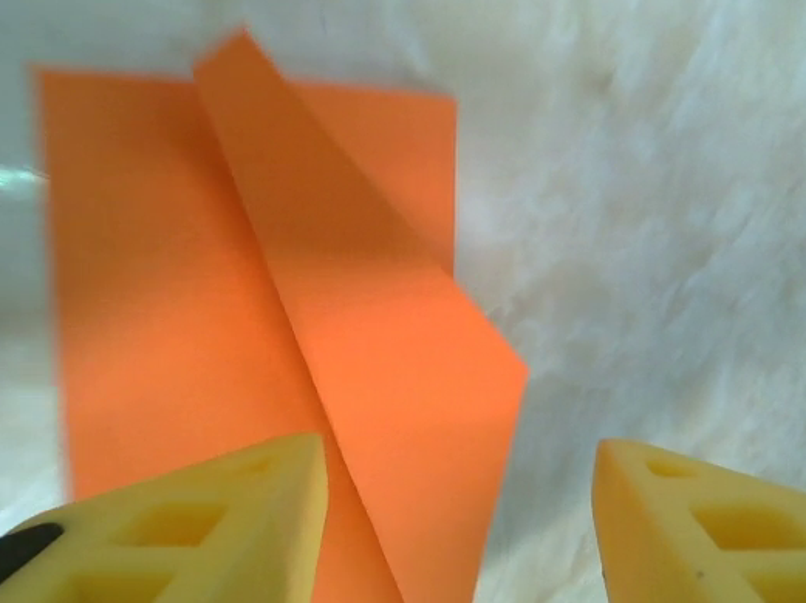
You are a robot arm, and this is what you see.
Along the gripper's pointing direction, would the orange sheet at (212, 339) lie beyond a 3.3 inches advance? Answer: no
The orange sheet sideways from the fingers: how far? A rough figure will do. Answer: 2 inches left
